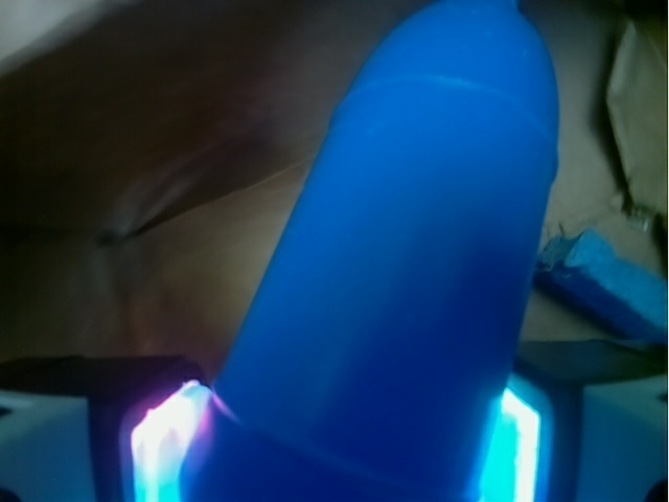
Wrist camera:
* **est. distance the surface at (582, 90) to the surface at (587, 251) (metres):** 0.073
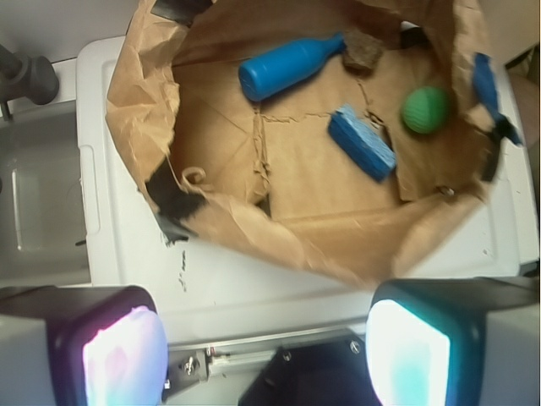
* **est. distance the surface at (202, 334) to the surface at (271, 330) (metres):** 0.062
